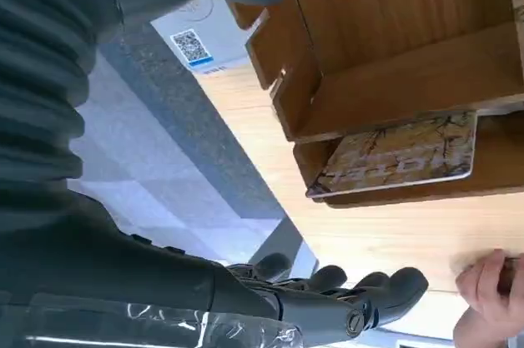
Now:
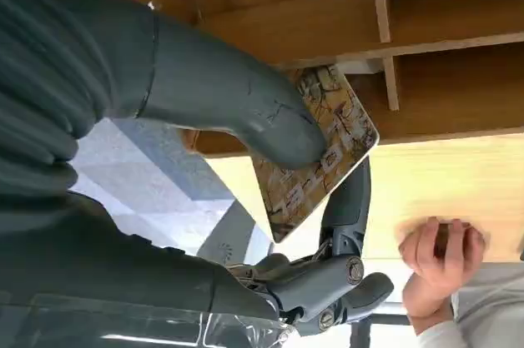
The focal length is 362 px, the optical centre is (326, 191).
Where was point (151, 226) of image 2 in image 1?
[200, 241]
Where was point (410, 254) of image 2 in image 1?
[469, 288]
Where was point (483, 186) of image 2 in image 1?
out of view
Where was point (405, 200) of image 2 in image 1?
[468, 230]
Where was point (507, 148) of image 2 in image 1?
out of view
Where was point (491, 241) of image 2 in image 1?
out of view
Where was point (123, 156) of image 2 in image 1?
[180, 173]
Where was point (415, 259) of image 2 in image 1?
[475, 293]
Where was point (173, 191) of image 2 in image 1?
[223, 208]
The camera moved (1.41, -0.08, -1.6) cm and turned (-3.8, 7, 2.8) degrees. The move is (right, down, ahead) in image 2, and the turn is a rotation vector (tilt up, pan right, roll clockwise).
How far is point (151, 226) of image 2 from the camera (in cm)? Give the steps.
In image 1: (200, 241)
Lens distortion: small
Corrected for the turn = (200, 241) rotated by (3.8, -7, -2.8) degrees = (151, 226)
Shift in x = 151 - 151 = 0 px, too small to triangulate
Estimated depth ≈ 221.6 cm
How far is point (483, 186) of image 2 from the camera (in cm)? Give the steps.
In image 1: out of view, so can't triangulate
Estimated depth ≈ 41.1 cm
